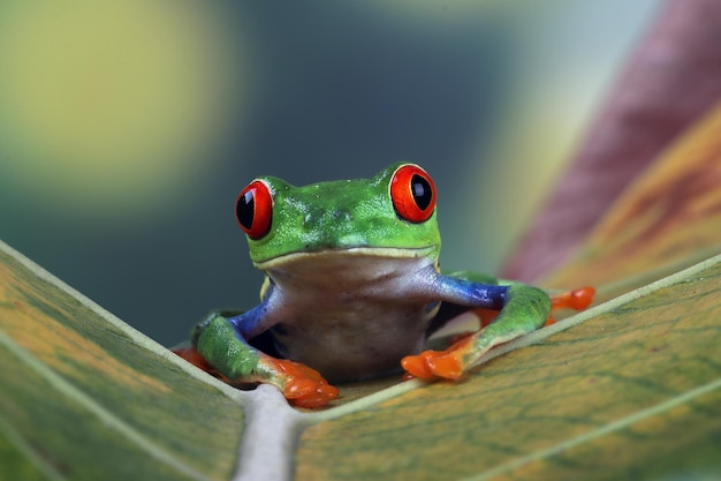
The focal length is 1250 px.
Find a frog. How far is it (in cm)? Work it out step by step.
Pixel: (357, 290)
Opposite edges: (191, 331), (592, 290)
Span in pixels = √((592 - 191)² + (331 - 290)²) = 403 px
Actual span ≈ 4.1 cm
Depth = focal length · actual span / span in pixels = 1250 · 4.1 / 403 = 12.7 cm
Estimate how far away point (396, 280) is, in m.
0.130
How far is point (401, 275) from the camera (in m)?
0.129
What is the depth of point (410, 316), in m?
0.136
